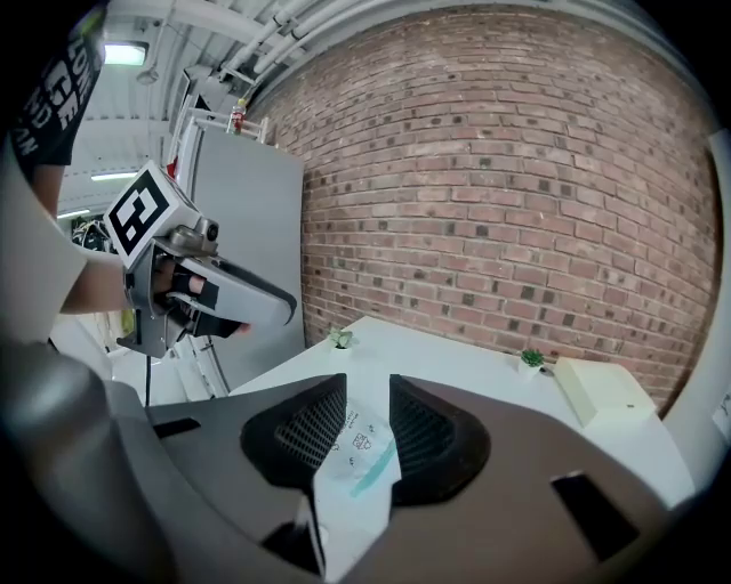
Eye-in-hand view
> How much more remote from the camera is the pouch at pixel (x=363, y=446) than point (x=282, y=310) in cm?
~8.5 cm
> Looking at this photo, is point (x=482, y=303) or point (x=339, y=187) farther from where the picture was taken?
point (x=339, y=187)
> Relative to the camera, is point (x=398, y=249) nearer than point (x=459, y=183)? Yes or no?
no
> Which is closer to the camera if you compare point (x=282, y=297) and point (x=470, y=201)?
point (x=282, y=297)
